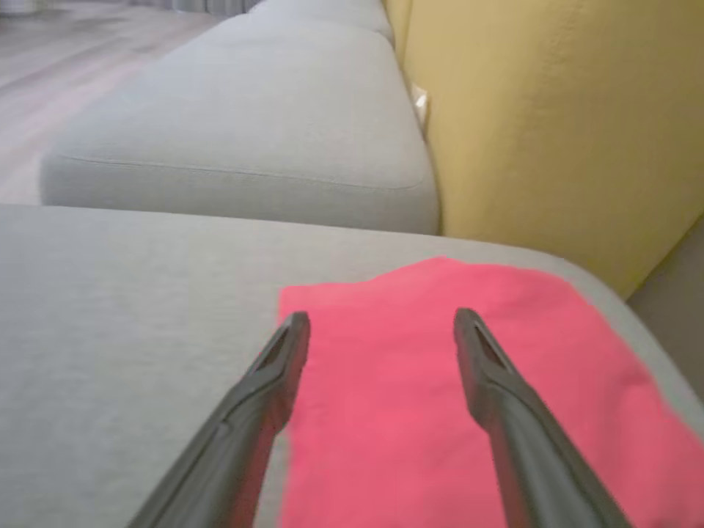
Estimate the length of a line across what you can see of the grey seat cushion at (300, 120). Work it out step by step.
Actual size ≈ 49.8 cm
Opposite edges: (94, 105), (418, 130)
Apparent size = √((418 - 94)² + (130 - 105)²) = 325 px
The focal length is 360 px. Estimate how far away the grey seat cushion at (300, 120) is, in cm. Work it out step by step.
Depth = focal length × actual size / apparent size = 360 × 49.8 / 325 = 55.2 cm
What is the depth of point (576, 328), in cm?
19.9
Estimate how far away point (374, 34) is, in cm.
119.2
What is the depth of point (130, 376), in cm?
19.1
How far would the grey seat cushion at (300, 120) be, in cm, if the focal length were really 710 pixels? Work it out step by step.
Depth = focal length × actual size / apparent size = 710 × 49.8 / 325 = 108.8 cm
